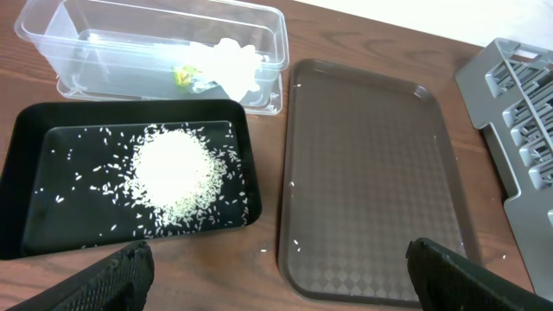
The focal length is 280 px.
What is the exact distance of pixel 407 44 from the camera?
0.64m

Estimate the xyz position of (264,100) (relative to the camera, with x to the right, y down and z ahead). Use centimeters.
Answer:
(-2.2, -8.8, 44.7)

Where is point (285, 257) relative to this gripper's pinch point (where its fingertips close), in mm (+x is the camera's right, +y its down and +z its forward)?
(9, 92, 253)

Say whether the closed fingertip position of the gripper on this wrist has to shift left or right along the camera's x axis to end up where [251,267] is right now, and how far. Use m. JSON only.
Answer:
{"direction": "left", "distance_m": 0.033}

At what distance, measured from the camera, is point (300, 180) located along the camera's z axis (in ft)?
1.34

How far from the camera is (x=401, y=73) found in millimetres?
585

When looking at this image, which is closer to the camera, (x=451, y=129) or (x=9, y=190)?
(x=9, y=190)

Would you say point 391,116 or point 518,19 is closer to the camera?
point 391,116

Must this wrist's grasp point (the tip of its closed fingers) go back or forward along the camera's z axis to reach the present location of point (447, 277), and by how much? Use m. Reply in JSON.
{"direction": "back", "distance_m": 0.020}

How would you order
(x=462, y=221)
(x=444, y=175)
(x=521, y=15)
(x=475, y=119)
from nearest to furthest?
(x=462, y=221)
(x=444, y=175)
(x=475, y=119)
(x=521, y=15)

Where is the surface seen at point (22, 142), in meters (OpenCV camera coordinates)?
(-0.301, -0.015, 0.325)

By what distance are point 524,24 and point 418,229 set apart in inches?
24.08

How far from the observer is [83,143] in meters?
0.37

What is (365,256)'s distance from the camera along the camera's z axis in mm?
375

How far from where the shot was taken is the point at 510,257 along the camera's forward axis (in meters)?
0.43

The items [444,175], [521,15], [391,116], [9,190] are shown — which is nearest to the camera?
[9,190]

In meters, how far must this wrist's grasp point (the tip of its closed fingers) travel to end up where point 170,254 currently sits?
0.28

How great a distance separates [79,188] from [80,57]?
6.28 inches

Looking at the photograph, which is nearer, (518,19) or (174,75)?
(174,75)

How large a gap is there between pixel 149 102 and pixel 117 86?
0.06 meters

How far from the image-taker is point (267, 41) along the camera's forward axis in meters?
0.46

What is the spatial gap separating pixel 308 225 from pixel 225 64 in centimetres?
24.0

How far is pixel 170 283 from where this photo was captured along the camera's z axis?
1.025 ft

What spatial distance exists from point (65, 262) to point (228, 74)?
0.951 feet

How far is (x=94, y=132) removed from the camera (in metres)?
0.38

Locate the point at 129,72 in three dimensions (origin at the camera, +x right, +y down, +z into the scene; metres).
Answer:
(-0.195, -0.109, 0.363)

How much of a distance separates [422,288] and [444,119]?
54.8cm
